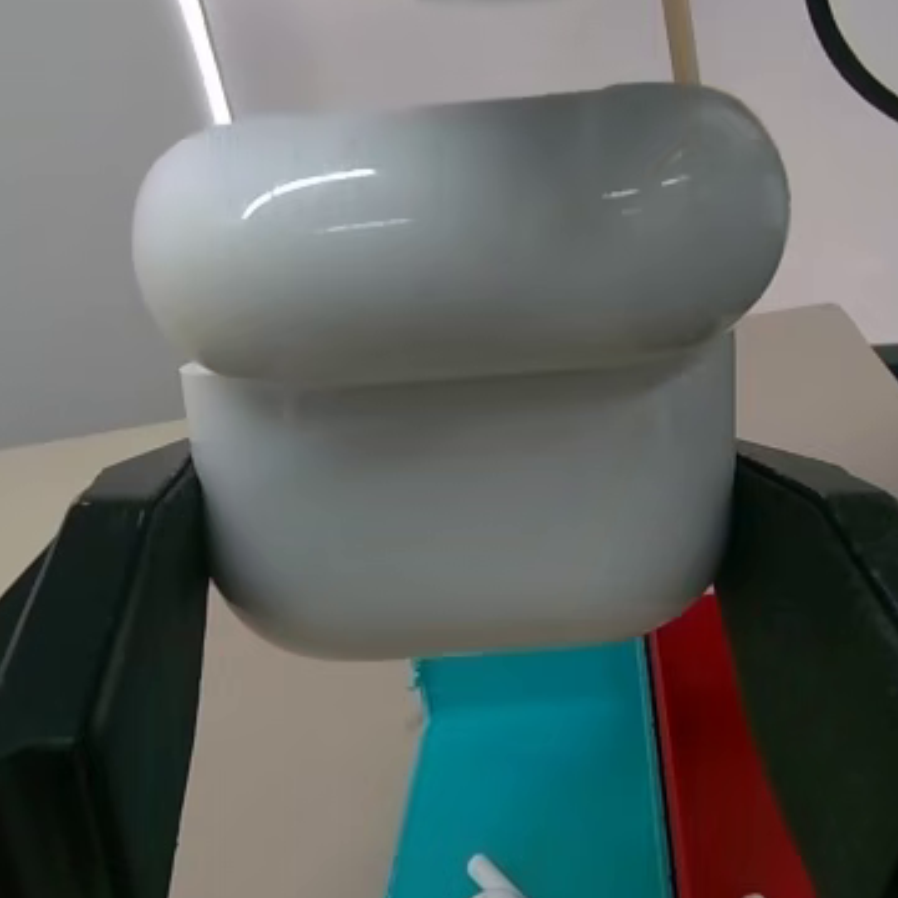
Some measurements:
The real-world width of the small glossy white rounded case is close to 2 in.
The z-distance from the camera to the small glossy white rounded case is 3 in.
